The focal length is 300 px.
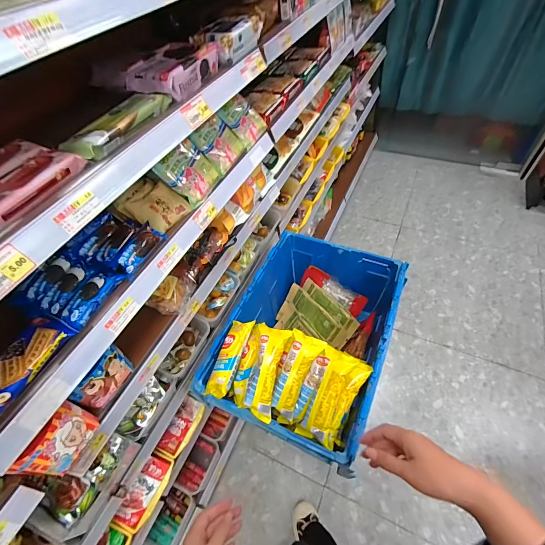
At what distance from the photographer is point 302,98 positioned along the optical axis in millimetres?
1002

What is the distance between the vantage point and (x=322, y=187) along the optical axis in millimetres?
1547

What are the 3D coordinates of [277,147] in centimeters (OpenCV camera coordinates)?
(1.6, -42.2, 103.0)

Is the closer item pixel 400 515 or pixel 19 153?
pixel 19 153

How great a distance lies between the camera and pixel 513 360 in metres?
1.44

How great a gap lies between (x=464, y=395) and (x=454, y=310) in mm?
455

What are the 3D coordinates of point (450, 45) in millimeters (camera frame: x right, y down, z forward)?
(1169, -1495, 2001)

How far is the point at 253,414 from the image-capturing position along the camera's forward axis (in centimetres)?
69.6

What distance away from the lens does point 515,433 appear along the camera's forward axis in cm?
128.2

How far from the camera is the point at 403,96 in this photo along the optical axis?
228.9cm

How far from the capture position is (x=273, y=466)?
1.27 metres

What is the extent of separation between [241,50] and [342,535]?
5.081ft

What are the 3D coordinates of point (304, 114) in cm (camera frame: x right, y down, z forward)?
(12.1, -60.0, 115.7)

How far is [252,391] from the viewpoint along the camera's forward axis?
2.288 ft

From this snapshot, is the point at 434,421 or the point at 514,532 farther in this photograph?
the point at 434,421

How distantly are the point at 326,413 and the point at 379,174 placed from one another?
208.6 centimetres

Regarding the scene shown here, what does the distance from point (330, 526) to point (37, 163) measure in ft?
4.62

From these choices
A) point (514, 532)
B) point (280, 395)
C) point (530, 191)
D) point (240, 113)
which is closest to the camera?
point (514, 532)

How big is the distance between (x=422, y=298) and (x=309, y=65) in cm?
130.5

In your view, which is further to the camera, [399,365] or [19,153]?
[399,365]

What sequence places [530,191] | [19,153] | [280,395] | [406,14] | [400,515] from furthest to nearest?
[530,191] → [406,14] → [400,515] → [280,395] → [19,153]

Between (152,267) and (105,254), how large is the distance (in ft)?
0.27

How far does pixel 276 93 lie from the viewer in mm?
918
